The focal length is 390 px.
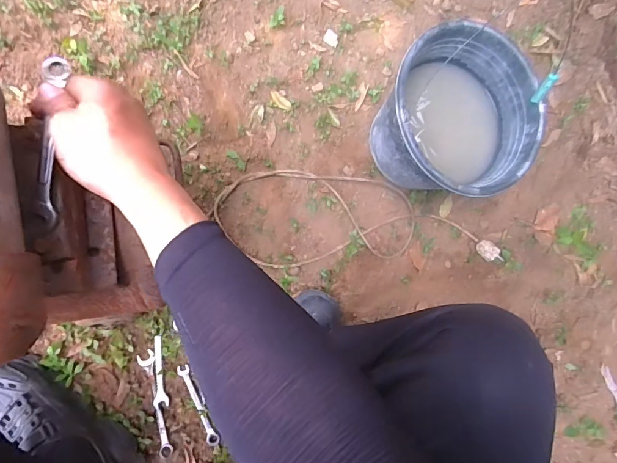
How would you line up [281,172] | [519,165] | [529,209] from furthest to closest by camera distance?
[529,209] → [281,172] → [519,165]

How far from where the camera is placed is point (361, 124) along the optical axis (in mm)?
781

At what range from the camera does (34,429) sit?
557 millimetres

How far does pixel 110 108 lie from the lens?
11.46 inches

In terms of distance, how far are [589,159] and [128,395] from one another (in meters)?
1.040

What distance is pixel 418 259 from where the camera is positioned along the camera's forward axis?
2.626ft

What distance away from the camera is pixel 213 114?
734 mm

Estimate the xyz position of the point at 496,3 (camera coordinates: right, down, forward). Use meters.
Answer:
(0.403, -0.488, 0.834)

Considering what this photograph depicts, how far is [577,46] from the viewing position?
33.11 inches

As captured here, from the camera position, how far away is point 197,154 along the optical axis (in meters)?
0.720

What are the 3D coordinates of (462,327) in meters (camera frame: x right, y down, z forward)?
(0.132, 0.082, 0.332)

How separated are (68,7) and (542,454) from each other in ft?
2.974

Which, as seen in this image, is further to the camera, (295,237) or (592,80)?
(592,80)

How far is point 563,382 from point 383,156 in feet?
2.135

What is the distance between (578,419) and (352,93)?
84.4 cm

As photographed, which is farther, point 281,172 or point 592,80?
point 592,80

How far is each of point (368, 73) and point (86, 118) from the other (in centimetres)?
63.0

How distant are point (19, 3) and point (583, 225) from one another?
1172mm

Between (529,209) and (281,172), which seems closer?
(281,172)

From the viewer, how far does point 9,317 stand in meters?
0.241

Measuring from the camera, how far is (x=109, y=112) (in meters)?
0.289

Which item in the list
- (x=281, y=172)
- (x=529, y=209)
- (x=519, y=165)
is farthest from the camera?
(x=529, y=209)

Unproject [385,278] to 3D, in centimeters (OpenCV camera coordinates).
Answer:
(15.5, 9.5, 78.8)
